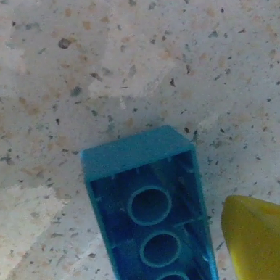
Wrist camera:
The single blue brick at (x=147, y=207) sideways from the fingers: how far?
0.013 m right
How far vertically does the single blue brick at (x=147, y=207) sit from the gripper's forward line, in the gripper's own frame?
0.008 m up
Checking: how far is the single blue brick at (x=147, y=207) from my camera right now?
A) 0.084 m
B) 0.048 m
A
